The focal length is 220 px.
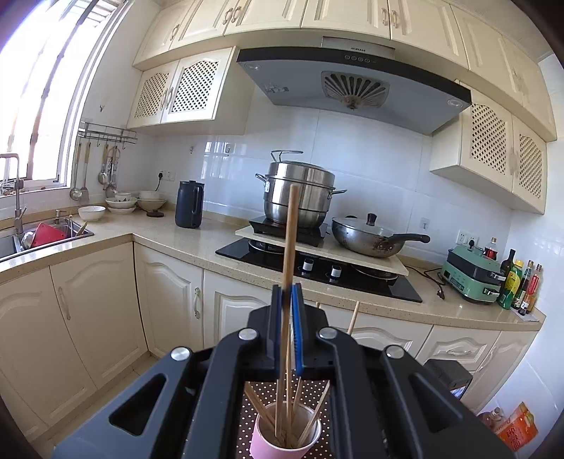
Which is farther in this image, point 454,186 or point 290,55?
point 454,186

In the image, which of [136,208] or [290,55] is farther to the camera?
[136,208]

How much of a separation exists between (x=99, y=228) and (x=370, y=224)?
3.912 ft

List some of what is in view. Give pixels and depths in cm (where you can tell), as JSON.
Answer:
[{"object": "sink", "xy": [39, 237]}, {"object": "black hob", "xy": [317, 265], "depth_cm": 80.2}, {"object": "steel pot", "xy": [303, 191]}, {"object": "green appliance", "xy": [472, 272]}, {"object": "pink cup", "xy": [286, 438]}, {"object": "wok", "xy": [367, 237], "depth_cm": 72.3}]

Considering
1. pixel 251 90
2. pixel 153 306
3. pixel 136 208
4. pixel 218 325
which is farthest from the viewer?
pixel 136 208

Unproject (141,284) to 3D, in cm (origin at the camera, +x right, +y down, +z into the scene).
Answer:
(-67.3, 22.7, 84.4)

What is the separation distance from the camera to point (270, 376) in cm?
6.3

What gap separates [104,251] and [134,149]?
89.9 cm

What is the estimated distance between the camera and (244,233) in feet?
2.629

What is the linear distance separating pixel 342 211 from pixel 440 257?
66.9cm

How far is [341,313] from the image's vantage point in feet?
2.048

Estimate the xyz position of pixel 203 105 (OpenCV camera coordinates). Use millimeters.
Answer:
(-396, -645, 880)

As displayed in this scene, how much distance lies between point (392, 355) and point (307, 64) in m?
0.862

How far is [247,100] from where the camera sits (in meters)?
1.086

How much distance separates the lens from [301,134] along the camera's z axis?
1.112m

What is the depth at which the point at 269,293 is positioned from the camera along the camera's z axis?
0.676 meters

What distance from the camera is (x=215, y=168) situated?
4.203ft

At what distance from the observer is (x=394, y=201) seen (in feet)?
3.459
